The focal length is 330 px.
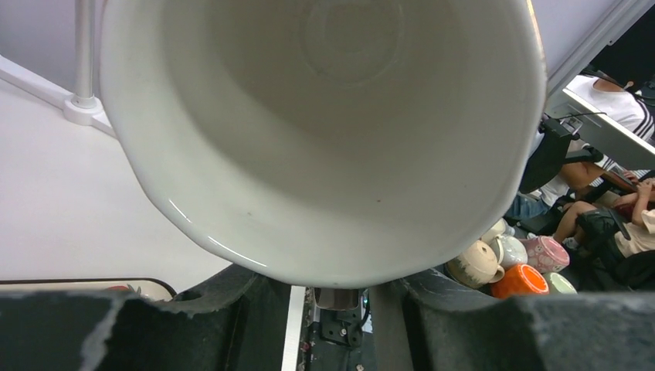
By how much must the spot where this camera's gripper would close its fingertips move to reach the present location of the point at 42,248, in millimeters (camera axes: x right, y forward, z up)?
(-358, 260, -58)

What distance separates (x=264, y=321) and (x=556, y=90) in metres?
0.772

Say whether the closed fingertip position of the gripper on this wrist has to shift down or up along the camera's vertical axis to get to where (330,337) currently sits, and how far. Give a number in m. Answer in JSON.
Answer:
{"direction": "down", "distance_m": 0.207}

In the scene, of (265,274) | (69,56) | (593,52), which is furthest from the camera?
(69,56)

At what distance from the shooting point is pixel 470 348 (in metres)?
0.044

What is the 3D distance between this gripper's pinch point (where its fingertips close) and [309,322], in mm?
410

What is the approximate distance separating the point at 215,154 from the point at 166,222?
19.01 inches

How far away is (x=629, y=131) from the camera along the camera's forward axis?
0.787 m

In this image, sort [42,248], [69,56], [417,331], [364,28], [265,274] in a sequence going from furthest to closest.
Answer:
[69,56], [42,248], [364,28], [265,274], [417,331]

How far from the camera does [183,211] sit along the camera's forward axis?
81 mm

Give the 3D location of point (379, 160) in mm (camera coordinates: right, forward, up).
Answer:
(14, 102, 8)

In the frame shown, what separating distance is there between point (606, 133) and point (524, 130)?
99.3 centimetres

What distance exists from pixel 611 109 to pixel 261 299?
1.027m

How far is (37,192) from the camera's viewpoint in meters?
0.456

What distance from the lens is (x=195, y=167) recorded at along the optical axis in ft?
0.290

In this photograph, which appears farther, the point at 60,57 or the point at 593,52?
the point at 60,57

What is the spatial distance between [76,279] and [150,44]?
1.455 feet

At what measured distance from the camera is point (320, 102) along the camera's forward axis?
114mm

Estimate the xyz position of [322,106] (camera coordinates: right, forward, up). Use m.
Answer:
(-0.004, 0.114, 0.027)

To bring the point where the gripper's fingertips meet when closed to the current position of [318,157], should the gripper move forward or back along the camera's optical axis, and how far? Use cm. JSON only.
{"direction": "back", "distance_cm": 4.0}

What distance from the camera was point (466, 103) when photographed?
77mm

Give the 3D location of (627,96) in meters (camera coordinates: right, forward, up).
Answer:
(0.693, 0.777, 0.212)

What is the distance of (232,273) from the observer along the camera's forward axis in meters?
0.091

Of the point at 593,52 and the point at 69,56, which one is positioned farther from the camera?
the point at 69,56

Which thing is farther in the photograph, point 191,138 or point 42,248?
point 42,248

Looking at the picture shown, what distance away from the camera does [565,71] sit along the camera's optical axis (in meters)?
0.634

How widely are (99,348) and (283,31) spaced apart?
9.8 centimetres
